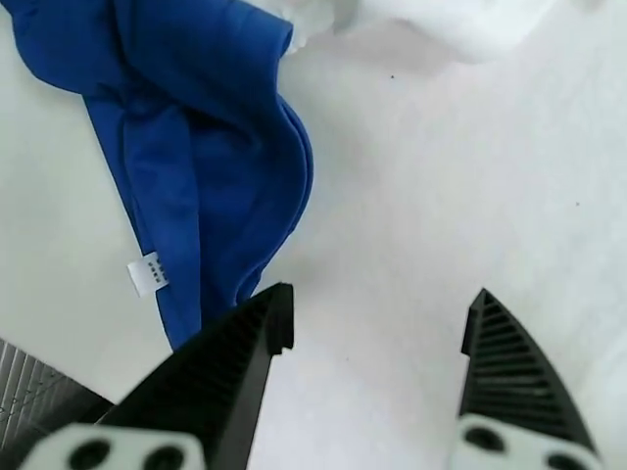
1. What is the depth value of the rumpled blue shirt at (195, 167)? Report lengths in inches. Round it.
~7 inches
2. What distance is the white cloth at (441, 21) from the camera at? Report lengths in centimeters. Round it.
~13 centimeters
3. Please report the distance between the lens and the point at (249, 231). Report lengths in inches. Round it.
~7 inches
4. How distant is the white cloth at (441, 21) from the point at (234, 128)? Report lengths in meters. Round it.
~0.08 meters
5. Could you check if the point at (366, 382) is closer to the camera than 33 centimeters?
yes
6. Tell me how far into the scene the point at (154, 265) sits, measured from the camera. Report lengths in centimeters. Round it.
~16 centimeters
